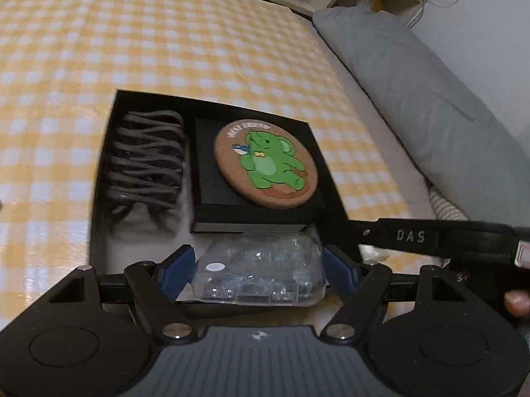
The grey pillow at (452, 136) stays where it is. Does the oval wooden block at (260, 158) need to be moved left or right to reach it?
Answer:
right
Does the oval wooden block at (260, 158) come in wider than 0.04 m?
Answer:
yes
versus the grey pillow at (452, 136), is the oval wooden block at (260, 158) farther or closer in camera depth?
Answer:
closer
